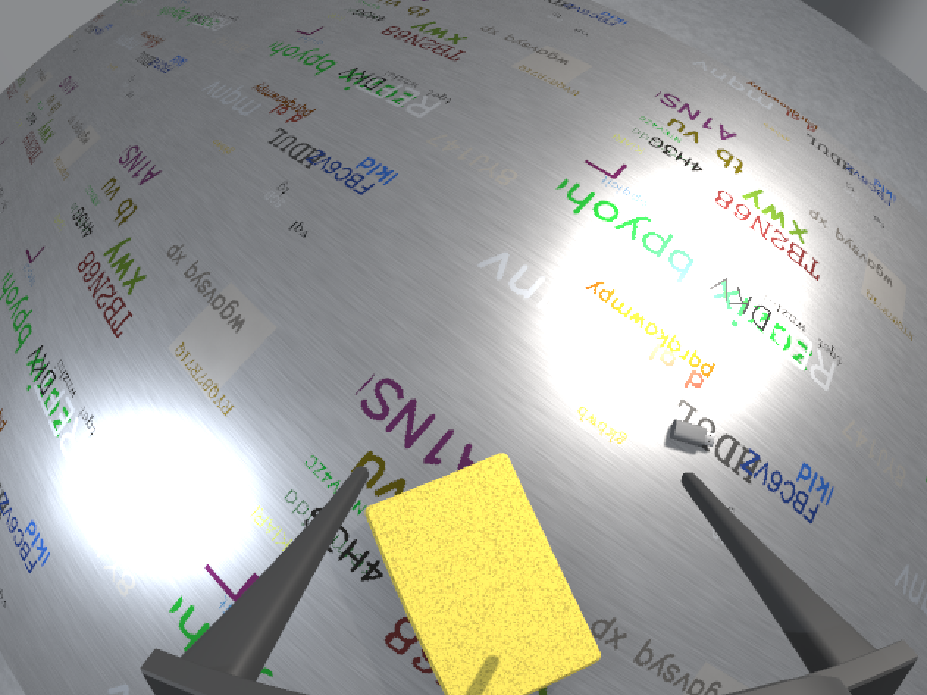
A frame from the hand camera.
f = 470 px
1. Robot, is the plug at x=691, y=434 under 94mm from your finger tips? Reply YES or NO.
NO
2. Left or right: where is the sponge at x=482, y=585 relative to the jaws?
I'd say left.
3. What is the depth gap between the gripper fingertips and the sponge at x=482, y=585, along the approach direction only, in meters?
Around 0.035m forward.
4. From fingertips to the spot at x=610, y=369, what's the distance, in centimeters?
14.3cm from the fingertips.
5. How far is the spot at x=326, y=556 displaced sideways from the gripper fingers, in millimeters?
Maybe 100mm left.
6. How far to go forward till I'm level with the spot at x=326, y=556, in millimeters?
That'd be 59mm.
